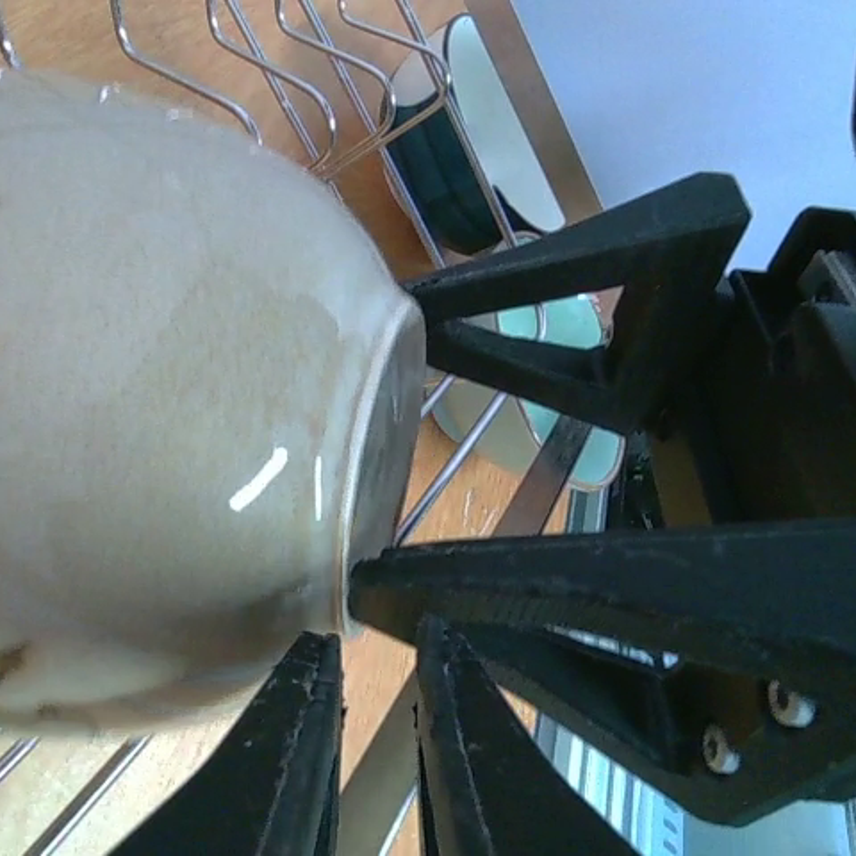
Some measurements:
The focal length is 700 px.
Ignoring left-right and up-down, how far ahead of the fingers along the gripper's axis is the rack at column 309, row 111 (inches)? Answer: 11.0
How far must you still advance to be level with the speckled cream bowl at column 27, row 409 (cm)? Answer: 1.0
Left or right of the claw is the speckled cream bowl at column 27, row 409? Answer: left
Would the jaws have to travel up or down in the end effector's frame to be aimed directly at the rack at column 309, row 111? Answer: up
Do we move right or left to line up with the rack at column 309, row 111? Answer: left
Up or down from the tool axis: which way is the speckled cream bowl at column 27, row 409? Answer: up
